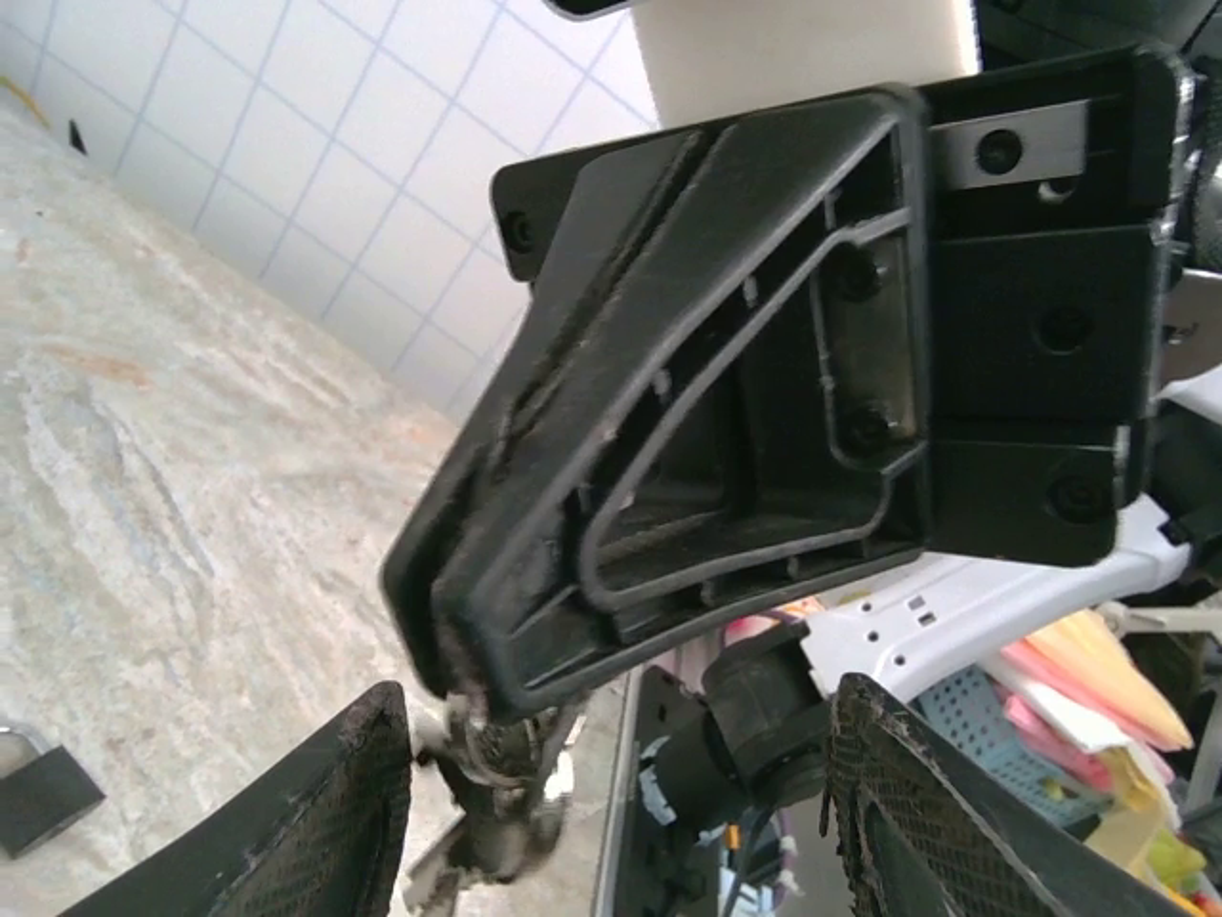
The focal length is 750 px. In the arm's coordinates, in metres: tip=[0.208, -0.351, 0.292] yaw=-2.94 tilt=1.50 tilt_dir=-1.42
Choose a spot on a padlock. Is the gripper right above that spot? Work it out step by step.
Padlock: pixel (48, 793)
Spot straight below the gripper: (619, 719)
Gap right in the image ≈ -0.071 m
Gap up in the image ≈ 0.108 m (measured parallel to the ground, though from here the point appears below the landing spot)
Image right, in the arm's axes = (cos(yaw), sin(yaw)) = (cos(-2.94), sin(-2.94)) = (-0.980, -0.200)
Image up, in the arm's axes = (-sin(yaw), cos(yaw)) = (0.200, -0.980)
Move = gap right × image right + gap up × image up = -0.071 × (-0.980, -0.200) + 0.108 × (0.200, -0.980) = (0.091, -0.092) m
Target = tip + move = (0.208, -0.351) + (0.091, -0.092) = (0.299, -0.443) m
Length of the move = √(0.091² + (-0.092)²) = 0.129 m
Lined up (within 0.02 m)? 0.129 ≥ 0.02, so no
